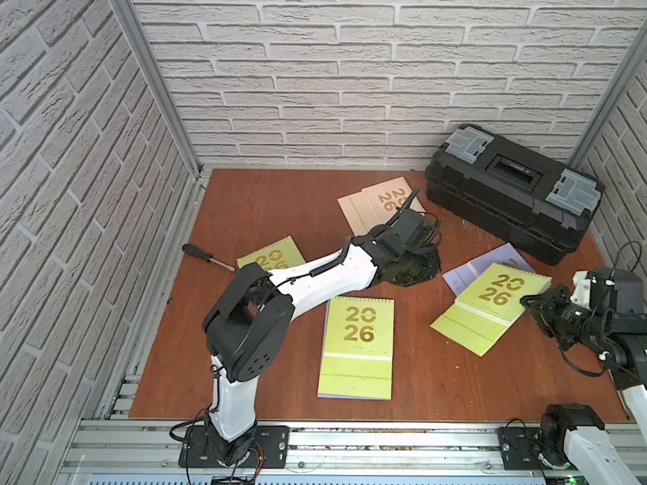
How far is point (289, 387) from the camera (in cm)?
82.7
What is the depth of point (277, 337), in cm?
49.1
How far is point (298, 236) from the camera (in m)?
1.05
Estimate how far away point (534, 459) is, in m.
0.74
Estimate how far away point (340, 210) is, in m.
1.13
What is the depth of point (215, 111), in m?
1.12
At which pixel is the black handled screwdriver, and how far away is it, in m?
(192, 249), 1.030 m
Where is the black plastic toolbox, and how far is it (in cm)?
(537, 205), 92.8 cm
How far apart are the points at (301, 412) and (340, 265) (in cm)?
40.2
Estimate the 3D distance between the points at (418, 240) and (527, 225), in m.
0.39
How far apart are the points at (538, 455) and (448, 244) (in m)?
0.50
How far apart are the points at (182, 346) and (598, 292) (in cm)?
83.2
